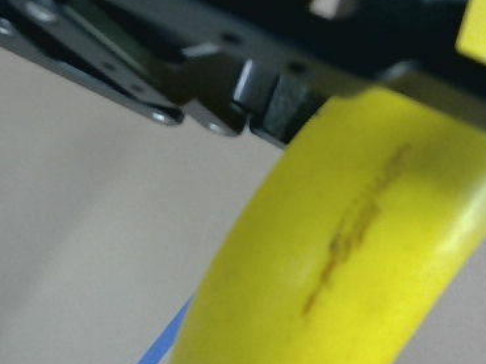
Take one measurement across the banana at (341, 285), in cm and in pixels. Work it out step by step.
Real span ~ 3.9 cm
Opposite edges: (242, 212), (411, 337)
Span in pixels = sqrt((411 - 242)**2 + (337 - 212)**2) = 210 px
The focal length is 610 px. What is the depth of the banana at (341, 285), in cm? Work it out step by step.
Distance = focal length * real span / span in pixels = 610 * 3.9 / 210 = 11.3 cm
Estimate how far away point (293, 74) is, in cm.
8.9
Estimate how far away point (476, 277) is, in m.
0.371
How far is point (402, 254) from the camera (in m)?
0.106
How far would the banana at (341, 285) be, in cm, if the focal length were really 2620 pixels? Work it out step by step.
Distance = focal length * real span / span in pixels = 2620 * 3.9 / 210 = 48.7 cm
